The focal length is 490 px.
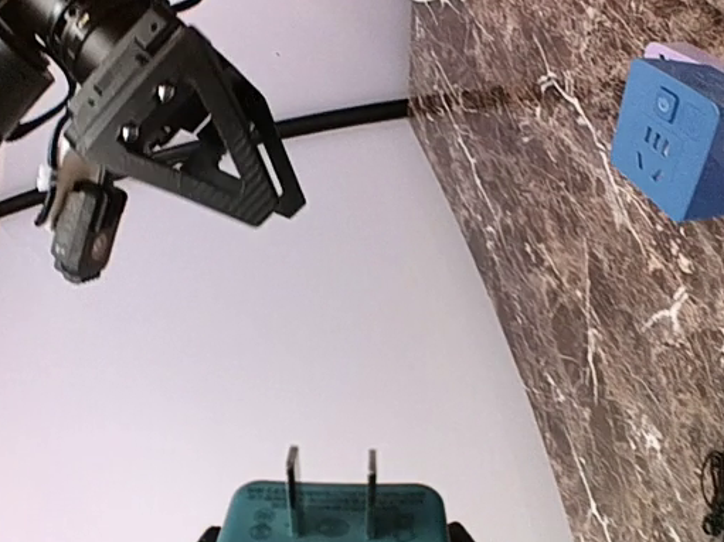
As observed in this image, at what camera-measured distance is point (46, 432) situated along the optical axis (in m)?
0.644

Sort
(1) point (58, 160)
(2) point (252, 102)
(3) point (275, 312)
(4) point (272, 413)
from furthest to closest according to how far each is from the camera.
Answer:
(3) point (275, 312) → (4) point (272, 413) → (2) point (252, 102) → (1) point (58, 160)

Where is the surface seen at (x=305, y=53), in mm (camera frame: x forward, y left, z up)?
(846, 101, 409)

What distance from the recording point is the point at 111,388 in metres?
0.686

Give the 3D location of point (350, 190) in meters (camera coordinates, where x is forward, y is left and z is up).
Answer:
(0.883, 0.020, 0.148)

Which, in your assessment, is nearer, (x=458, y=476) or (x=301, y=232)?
(x=458, y=476)

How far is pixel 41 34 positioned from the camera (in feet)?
0.646

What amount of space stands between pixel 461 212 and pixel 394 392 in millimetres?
296

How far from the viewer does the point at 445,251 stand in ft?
2.621

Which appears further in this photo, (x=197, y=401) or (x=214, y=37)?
(x=214, y=37)

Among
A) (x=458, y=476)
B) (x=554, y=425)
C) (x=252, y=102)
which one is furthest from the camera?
(x=458, y=476)

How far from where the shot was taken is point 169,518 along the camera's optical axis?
0.578 metres

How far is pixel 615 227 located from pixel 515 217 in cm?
20.1

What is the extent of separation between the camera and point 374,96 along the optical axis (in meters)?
0.975

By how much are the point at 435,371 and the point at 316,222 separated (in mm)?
333

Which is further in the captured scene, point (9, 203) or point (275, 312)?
point (9, 203)

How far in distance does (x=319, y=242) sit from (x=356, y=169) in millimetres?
184

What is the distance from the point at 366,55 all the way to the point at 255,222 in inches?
31.81

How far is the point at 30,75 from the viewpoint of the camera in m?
0.200

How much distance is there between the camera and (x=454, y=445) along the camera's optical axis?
62.7cm

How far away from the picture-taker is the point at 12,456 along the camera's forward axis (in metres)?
0.619

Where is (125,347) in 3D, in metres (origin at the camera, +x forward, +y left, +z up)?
(0.725, 0.387, -0.124)

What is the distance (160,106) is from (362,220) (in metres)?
0.682
